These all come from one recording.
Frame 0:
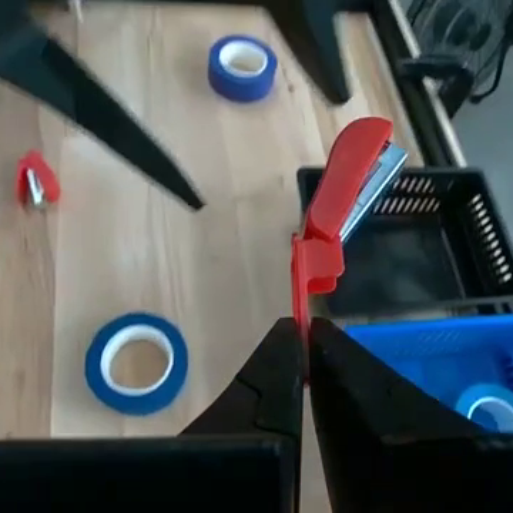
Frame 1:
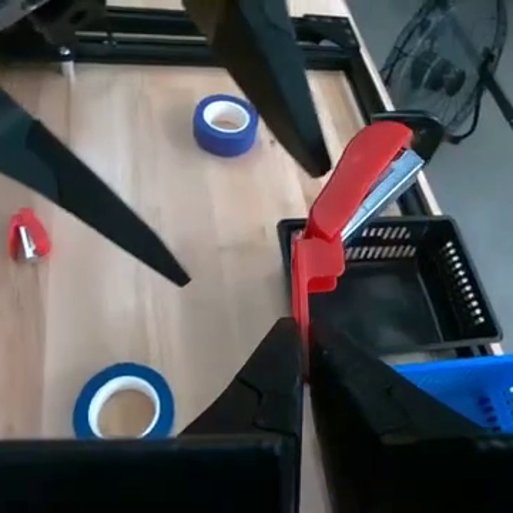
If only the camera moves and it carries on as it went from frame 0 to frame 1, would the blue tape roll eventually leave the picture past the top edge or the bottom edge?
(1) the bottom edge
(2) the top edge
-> 2
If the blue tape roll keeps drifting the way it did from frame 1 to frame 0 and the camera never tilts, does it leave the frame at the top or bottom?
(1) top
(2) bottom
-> 2
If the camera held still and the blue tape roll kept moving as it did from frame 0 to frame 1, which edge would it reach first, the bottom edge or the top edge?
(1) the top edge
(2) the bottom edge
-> 1
